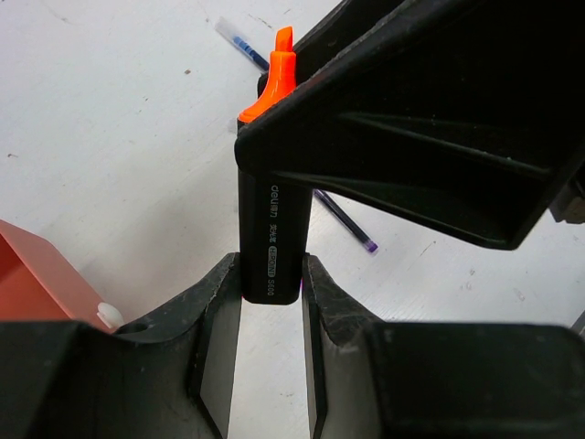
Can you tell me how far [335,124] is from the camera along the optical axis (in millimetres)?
91

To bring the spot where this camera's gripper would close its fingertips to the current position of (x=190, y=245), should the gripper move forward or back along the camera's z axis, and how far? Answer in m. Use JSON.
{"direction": "forward", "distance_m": 0.212}

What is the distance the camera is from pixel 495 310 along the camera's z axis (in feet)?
1.18

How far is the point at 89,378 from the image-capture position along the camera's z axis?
0.130 feet

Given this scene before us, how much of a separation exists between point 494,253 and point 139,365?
0.40 meters

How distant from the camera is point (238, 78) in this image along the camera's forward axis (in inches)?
16.01

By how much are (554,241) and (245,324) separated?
1.100 feet

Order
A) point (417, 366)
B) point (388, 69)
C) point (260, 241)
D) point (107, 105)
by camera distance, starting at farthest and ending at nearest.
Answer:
point (107, 105)
point (260, 241)
point (388, 69)
point (417, 366)

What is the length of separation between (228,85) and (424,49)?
364 millimetres

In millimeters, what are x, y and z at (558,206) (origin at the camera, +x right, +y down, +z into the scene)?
(71, -4, 92)

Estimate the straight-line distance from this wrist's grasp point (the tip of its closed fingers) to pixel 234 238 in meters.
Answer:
0.22

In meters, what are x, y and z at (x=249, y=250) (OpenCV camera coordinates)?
(-0.013, 0.010, 0.134)

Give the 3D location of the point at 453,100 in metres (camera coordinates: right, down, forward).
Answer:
(0.037, -0.027, 0.079)

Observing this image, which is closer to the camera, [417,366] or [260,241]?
[417,366]

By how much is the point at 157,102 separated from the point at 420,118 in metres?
0.37

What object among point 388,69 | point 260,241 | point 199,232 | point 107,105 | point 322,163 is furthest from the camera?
point 107,105

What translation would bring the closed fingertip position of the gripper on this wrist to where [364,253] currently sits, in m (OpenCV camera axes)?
(0.085, 0.015, 0.217)

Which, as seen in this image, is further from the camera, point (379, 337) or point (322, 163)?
point (322, 163)

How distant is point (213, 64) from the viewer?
0.41 metres

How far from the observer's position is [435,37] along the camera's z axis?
0.234 ft

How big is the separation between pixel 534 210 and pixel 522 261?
34.8 cm

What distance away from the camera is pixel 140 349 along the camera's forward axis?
47 mm

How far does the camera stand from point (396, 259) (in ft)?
1.20

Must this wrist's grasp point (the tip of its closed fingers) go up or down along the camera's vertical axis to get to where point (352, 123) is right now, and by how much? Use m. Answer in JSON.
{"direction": "up", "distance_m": 0.042}

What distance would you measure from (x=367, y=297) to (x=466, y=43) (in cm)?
31.0

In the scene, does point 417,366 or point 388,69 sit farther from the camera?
point 388,69

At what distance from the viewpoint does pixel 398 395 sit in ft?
0.10
